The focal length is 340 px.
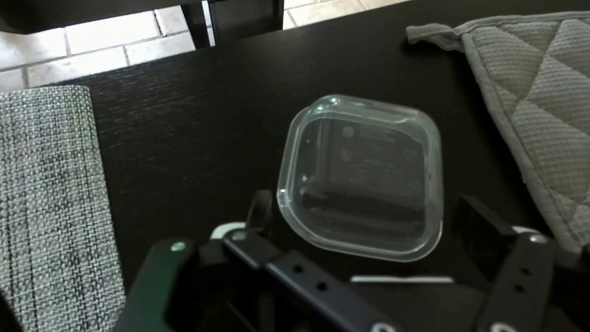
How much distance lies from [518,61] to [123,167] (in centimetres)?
26.8

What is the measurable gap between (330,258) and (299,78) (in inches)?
4.75

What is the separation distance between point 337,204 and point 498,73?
0.159 m

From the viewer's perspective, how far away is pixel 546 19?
26.3 centimetres

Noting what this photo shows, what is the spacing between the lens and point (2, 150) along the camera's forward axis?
0.180m

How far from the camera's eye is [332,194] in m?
0.166

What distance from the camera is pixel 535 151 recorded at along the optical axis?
207 millimetres

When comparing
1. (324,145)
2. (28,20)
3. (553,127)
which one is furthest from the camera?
(28,20)

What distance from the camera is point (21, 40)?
115.2 centimetres

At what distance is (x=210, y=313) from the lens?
0.161m

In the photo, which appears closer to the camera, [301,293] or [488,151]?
[301,293]

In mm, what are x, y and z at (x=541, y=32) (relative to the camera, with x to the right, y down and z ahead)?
(184, -102, 255)

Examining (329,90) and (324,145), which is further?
(329,90)

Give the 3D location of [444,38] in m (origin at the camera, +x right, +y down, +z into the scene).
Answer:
(0.109, -0.095, 0.250)

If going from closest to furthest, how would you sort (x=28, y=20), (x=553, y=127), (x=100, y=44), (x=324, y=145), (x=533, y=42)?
(x=324, y=145), (x=553, y=127), (x=533, y=42), (x=28, y=20), (x=100, y=44)

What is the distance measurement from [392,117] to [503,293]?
0.110 meters

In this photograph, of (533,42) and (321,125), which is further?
(533,42)

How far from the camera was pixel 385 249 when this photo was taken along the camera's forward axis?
17.3 centimetres

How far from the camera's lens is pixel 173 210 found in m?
0.181

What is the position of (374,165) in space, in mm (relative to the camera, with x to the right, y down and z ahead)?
(38, -1, 167)

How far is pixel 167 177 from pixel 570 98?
265mm

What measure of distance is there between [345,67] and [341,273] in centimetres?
14.0

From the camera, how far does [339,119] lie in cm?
17.4
